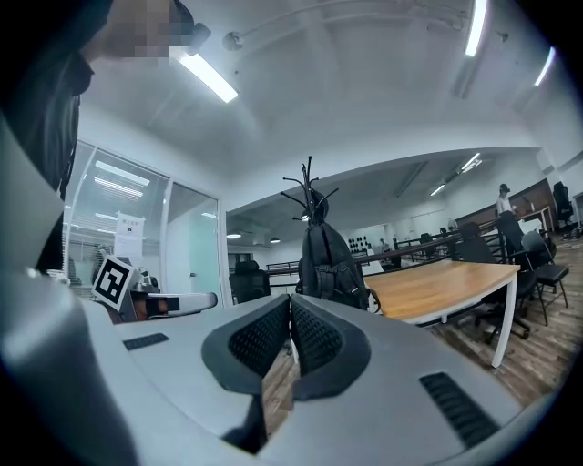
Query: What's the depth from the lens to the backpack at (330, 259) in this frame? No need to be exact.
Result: around 0.6 meters
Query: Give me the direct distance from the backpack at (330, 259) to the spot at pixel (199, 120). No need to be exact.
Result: around 2.7 meters
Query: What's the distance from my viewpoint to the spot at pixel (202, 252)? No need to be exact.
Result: around 2.0 meters
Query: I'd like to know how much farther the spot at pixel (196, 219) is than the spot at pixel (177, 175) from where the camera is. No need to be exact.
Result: around 0.4 meters
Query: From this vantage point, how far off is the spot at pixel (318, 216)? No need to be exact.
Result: around 0.8 meters
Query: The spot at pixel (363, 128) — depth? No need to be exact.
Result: around 1.7 meters
